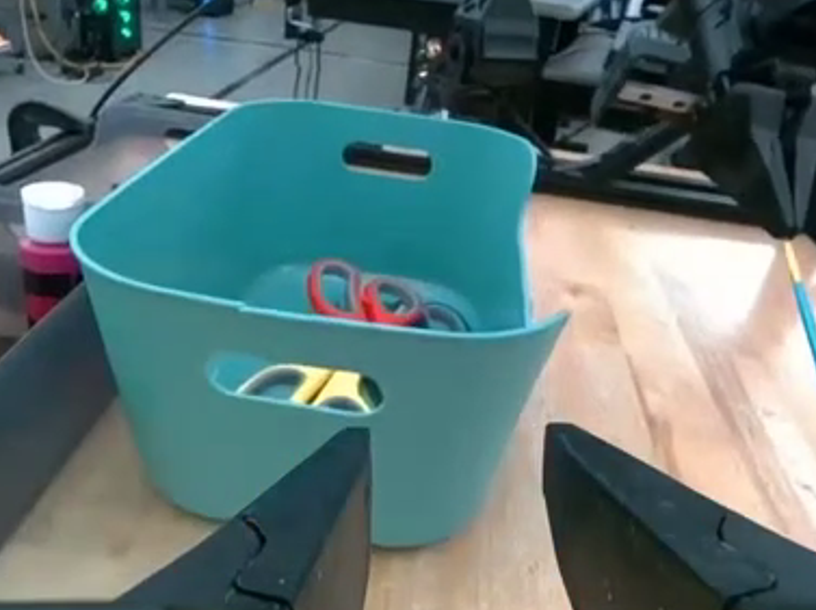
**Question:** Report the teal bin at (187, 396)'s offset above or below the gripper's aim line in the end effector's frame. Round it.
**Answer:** down 5 cm

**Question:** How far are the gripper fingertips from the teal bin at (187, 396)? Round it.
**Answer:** roughly 16 cm

